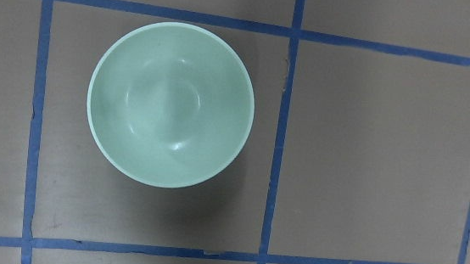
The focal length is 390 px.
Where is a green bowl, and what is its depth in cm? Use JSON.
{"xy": [170, 105], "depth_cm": 38.6}
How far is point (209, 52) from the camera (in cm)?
34.6
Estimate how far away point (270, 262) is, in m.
0.428
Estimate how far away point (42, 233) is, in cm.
39.1
